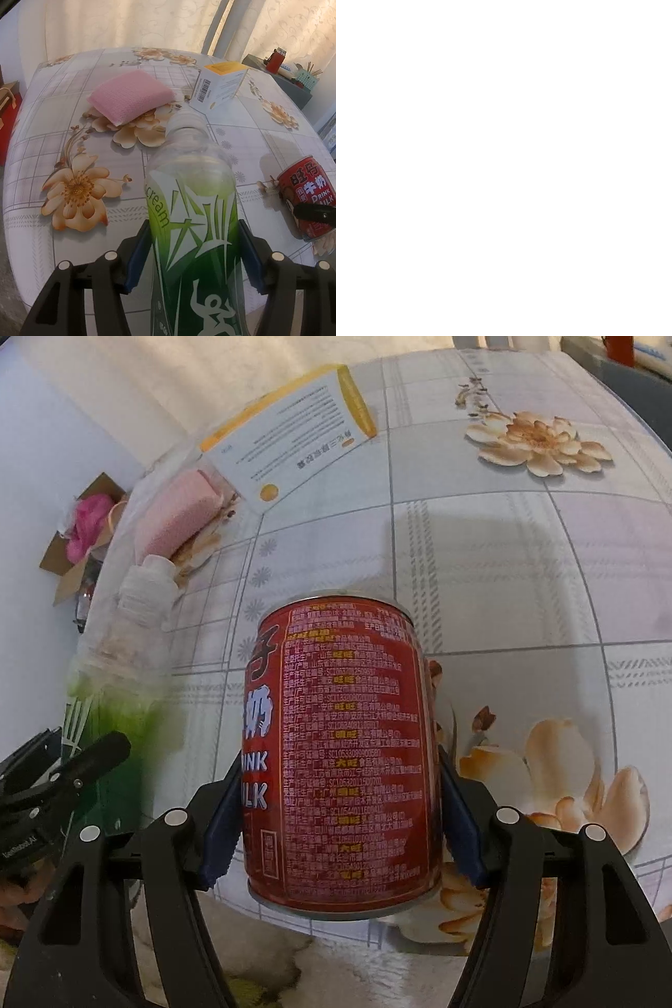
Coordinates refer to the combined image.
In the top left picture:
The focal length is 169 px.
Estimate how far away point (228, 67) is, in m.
0.204
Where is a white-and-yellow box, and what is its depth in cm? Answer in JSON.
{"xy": [221, 83], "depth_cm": 19.5}
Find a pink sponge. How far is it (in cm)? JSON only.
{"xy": [130, 99], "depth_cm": 17.4}
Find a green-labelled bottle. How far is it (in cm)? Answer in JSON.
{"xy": [191, 207], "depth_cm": 8.6}
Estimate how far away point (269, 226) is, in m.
0.171
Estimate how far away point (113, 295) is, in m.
0.049
